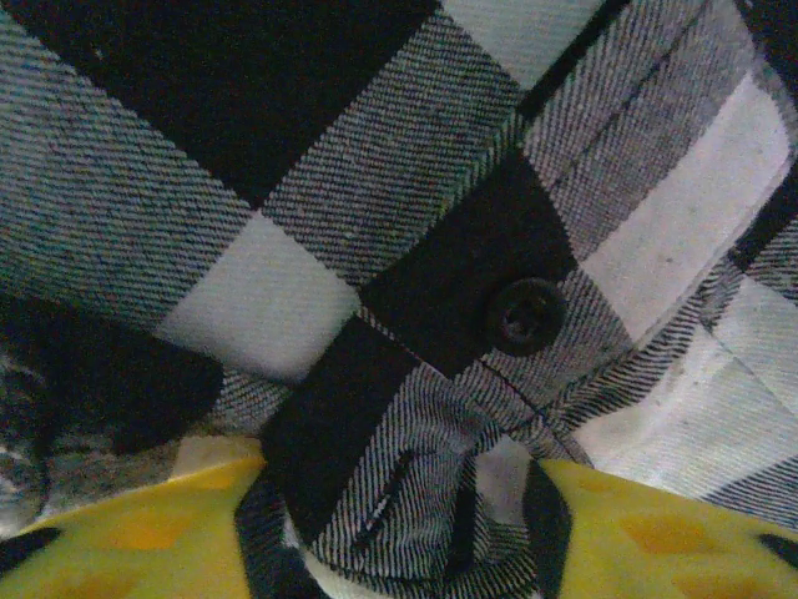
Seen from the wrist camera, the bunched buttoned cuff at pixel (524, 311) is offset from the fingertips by 2 centimeters right.
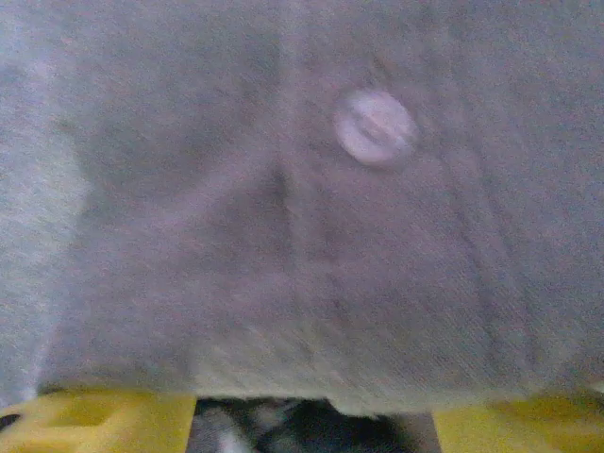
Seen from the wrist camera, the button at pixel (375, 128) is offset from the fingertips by 1 centimeter right.
